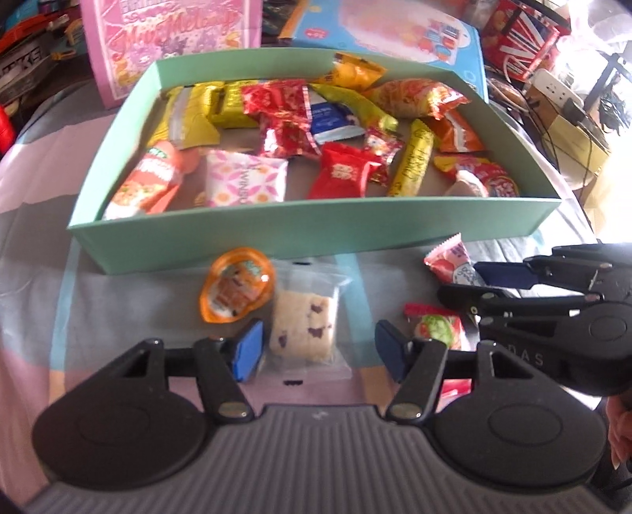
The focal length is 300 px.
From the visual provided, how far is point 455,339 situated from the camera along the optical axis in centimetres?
16.6

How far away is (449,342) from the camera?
0.163 meters

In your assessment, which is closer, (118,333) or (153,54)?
(118,333)

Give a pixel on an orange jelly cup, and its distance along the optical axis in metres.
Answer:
(237, 291), 0.161 metres

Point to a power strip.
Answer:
(553, 87)

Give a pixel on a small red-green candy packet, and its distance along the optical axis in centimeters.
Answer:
(435,330), 16.6 centimeters

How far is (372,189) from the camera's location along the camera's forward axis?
0.233m

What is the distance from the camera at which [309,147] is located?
0.228 metres

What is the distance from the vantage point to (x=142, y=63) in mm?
246

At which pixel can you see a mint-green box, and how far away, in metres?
[277,237], 0.170 metres

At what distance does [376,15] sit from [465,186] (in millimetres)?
374

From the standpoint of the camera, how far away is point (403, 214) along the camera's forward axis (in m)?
0.173

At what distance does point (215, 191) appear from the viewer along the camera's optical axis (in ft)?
0.606

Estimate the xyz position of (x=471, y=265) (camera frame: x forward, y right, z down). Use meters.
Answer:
(0.197, 0.112, 0.008)

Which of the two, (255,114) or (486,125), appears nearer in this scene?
(255,114)

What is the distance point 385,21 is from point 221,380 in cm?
52.3

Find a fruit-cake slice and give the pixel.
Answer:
(306, 330)

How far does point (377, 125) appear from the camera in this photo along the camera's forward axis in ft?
0.827

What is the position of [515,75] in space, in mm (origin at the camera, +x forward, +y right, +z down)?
(562, 543, -495)

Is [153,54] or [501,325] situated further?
[153,54]

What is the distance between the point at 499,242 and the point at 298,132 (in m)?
0.202

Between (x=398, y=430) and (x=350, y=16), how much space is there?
512 millimetres

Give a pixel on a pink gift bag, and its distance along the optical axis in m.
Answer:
(174, 40), 0.243 m
